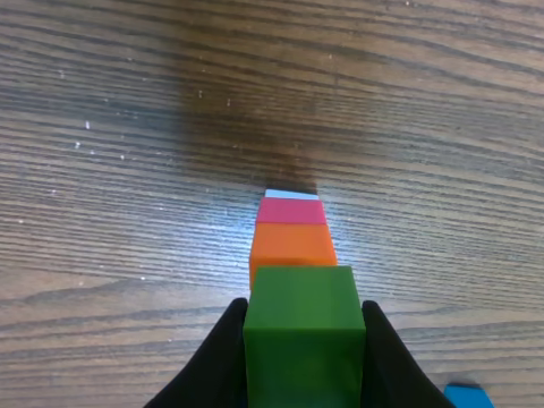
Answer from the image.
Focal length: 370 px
Compute the norm of the vector from the orange cube @ [294, 245] to the green cube @ [304, 333]. Reply in plain English. Answer: Best guess: 45 mm.
Hey, which is nearer the camera, the green cube @ [304, 333] or the orange cube @ [294, 245]? Reply in plain English. Answer: Closer: the green cube
Depth to the spot at [70, 269], please. Reply in plain English. Answer: 201 mm from the camera.
which one closer to camera, the spot at [56, 326] or the spot at [277, 83]? Reply in plain English. Answer: The spot at [277, 83] is closest.
Quick one: depth of the spot at [240, 228]? Reply in plain English. Answer: Approximately 190 mm.
